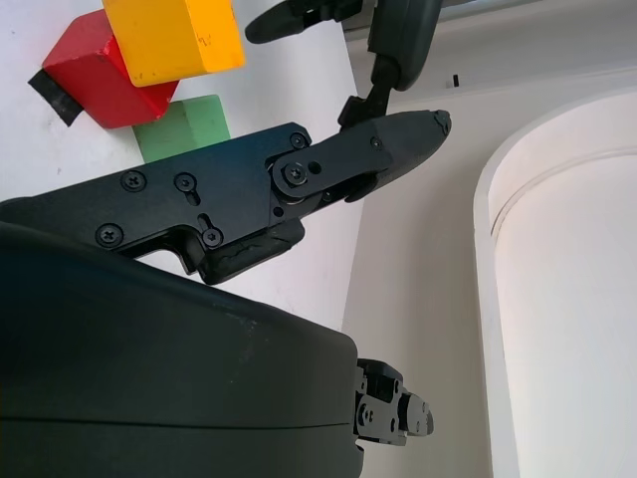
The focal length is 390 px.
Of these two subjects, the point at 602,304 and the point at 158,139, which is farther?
the point at 602,304

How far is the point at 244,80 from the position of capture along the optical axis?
43.9 centimetres

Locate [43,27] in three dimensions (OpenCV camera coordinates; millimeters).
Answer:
(-164, -123, 224)

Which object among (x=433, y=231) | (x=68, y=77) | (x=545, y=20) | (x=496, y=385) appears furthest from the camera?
(x=545, y=20)

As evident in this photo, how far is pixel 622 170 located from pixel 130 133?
0.87 m

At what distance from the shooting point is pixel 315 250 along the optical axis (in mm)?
633

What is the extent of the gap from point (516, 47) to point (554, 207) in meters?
0.60

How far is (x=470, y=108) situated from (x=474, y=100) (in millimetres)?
35

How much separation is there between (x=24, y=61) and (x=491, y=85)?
1.08 metres

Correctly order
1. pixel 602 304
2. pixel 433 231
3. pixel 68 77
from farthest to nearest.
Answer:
pixel 433 231, pixel 602 304, pixel 68 77

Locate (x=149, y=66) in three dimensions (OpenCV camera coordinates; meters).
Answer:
(-0.097, -0.096, 0.213)

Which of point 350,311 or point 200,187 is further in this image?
point 350,311

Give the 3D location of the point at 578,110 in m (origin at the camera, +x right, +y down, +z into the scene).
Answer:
(0.496, -0.256, 0.763)

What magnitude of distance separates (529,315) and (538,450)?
0.20 meters

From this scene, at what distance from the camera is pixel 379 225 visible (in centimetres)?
86.5

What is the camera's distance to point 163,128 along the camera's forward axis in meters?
0.28

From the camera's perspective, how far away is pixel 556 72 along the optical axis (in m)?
0.99

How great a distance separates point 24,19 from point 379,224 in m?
0.72

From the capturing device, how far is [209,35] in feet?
0.69

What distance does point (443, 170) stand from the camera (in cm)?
90.5

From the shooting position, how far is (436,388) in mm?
623

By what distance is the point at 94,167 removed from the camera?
25.4cm

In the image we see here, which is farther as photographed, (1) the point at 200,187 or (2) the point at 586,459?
(2) the point at 586,459
